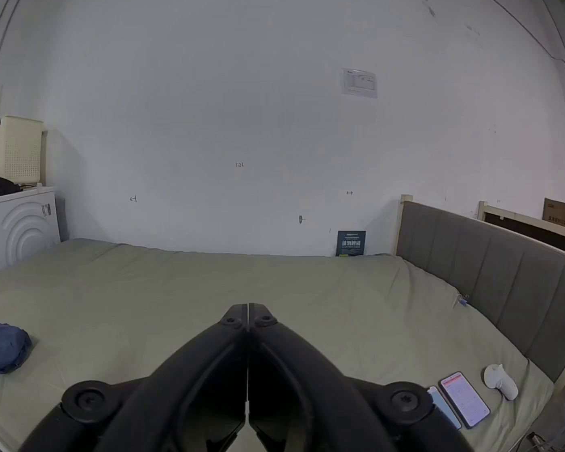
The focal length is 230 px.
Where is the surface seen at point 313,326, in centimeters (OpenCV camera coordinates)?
(9.6, 29.4, 64.0)

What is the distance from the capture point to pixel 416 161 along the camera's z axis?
1.259 meters

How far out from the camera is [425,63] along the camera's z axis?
110.7 centimetres

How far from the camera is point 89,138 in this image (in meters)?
1.039

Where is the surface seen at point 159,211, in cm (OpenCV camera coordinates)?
(-71.2, -7.6, 119.5)

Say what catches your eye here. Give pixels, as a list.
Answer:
- grey headboard (514, 276)

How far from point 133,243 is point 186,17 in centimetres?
148.7

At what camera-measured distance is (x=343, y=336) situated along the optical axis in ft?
1.956

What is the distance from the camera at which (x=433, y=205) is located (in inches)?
52.70

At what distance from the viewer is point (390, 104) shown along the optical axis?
1.167 metres

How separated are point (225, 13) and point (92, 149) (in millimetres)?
1214

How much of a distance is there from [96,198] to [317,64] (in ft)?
5.242

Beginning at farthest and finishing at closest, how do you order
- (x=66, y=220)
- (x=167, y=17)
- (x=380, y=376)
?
(x=66, y=220) → (x=167, y=17) → (x=380, y=376)

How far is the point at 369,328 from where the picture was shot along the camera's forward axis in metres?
0.629

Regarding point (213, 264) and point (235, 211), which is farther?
point (235, 211)

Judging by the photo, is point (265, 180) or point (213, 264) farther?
point (265, 180)

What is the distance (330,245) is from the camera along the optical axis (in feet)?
4.350

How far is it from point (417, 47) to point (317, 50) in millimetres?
755
